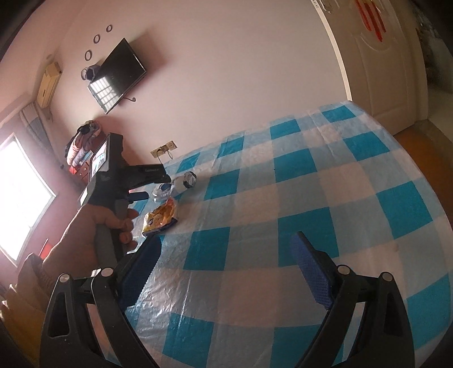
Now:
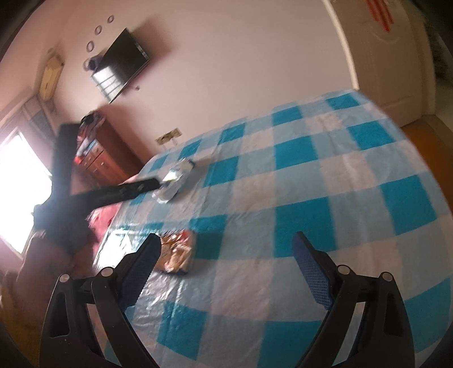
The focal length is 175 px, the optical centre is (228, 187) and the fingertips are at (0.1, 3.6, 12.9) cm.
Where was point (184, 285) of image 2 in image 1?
[189, 297]
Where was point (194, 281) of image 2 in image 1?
[199, 293]
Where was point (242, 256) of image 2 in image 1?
[247, 267]
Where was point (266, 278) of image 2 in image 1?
[272, 286]
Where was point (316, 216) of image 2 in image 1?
[318, 225]
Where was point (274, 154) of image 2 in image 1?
[274, 167]
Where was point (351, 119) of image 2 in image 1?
[347, 131]
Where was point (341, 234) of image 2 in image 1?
[342, 241]
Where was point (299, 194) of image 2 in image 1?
[299, 205]
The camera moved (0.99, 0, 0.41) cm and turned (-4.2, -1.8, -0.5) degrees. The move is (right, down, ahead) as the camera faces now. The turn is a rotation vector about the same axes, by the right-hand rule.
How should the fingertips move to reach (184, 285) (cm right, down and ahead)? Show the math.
Same point in image 1: (189, 297)
Lens distortion: significant, but it mostly cancels in the depth
Corrected for the turn = (189, 297) rotated by (4.2, 1.8, 0.5) degrees = (195, 279)
Disparity in x = 195 - 184 = 11 px
Pixels from centre = 195 - 228 = -33 px
Depth = (focal length * move right - pixels from centre * move ahead) / disparity = (175 * 0.99 - (-33) * 0.41) / 11 = (173.25 - (-13.53)) / 11 = 186.78 / 11 = 17.0 cm
Right of the camera ~ -4.9 cm
Down from the camera ~ 11.1 cm
From the fingertips = (right, down, depth) - fingertips = (-4.9, 11.1, 17.0) - (0.1, 3.6, 12.9) = (-5.0, 7.5, 4.1) cm
Would the fingertips close on that exact spot? no
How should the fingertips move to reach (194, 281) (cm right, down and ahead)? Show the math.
Same point in image 1: (199, 293)
Lens distortion: significant, but it mostly cancels in the depth
Corrected for the turn = (199, 293) rotated by (4.2, 1.8, 0.5) degrees = (205, 276)
Disparity in x = 205 - 194 = 11 px
Pixels from centre = 205 - 228 = -23 px
Depth = (focal length * move right - pixels from centre * move ahead) / disparity = (175 * 0.99 - (-23) * 0.41) / 11 = (173.25 - (-9.43)) / 11 = 182.68 / 11 = 16.6 cm
Right of the camera ~ -3.6 cm
Down from the camera ~ 10.2 cm
From the fingertips = (right, down, depth) - fingertips = (-3.6, 10.2, 16.6) - (0.1, 3.6, 12.9) = (-3.7, 6.6, 3.7) cm
Would the fingertips close on that exact spot? no
